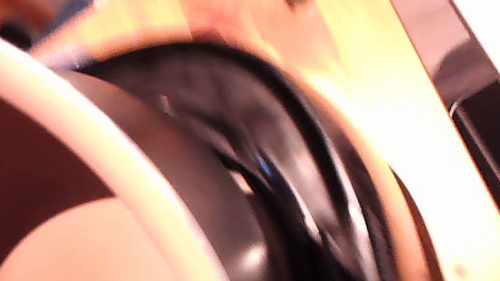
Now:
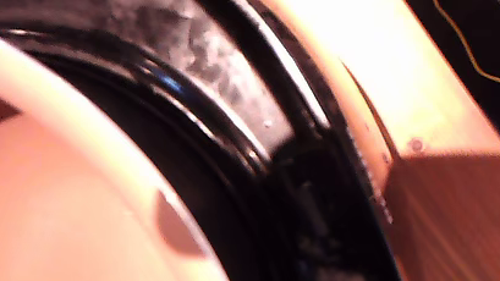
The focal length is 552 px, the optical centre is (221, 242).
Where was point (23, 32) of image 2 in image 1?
[168, 106]
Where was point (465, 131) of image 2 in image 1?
out of view
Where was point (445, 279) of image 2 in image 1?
out of view
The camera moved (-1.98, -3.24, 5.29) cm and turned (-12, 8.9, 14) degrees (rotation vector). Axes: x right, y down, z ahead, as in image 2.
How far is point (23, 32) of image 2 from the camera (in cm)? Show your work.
Same point in image 1: (168, 106)
Lens distortion: small
With the camera's turn undone = (168, 106) rotated by (12, -8.9, -14) degrees = (22, -1)
Disparity in y = -1 − 32 = -33 px
Pixels from centre = -1 − 242 = -243 px
Depth = (focal length × move down − pixels from centre × move ahead) ÷ disparity = (552 × (-3.24) − (-243) × 5.29) ÷ (-33) = (-1788.48 − (-1285.47)) ÷ (-33) = -503.01 ÷ (-33) = 15.2 cm
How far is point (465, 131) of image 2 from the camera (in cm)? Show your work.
Same point in image 1: out of view, so can't triangulate
Estimated depth ≈ 27.3 cm
